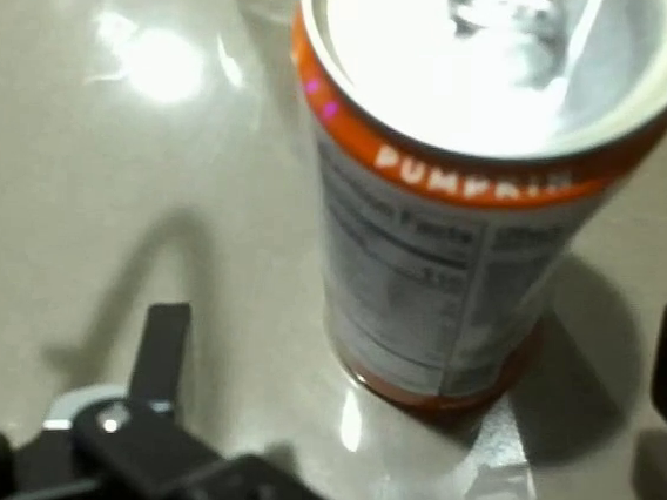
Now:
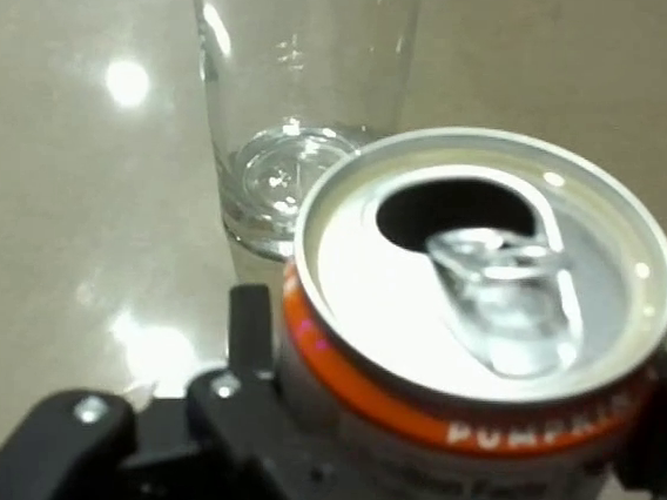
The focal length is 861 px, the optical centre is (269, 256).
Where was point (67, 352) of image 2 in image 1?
[60, 44]
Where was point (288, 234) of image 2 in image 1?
out of view
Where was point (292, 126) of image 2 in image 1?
out of view
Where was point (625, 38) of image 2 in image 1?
out of view
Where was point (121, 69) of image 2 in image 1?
out of view
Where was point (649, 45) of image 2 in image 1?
out of view
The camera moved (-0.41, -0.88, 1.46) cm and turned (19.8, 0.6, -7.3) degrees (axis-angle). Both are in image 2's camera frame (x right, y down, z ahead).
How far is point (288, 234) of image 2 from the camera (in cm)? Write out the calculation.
Match in image 1: out of view, so can't triangulate
Depth by eye ≈ 29.3 cm
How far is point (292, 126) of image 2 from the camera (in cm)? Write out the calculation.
Match in image 1: out of view, so can't triangulate
Depth by eye ≈ 25.9 cm
